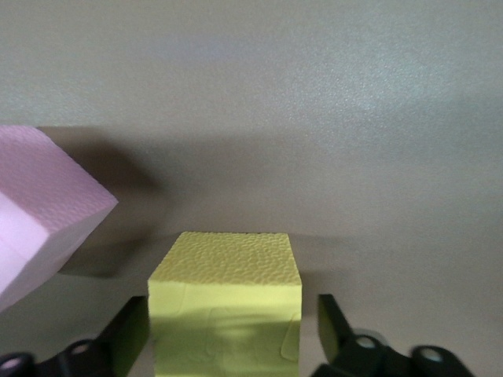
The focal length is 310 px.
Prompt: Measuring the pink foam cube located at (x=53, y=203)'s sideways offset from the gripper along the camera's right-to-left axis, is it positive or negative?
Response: positive

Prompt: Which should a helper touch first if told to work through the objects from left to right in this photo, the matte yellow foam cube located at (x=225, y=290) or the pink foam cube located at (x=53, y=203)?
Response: the pink foam cube

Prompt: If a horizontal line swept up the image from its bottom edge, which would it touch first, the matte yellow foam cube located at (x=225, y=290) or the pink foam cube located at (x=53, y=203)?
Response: the matte yellow foam cube

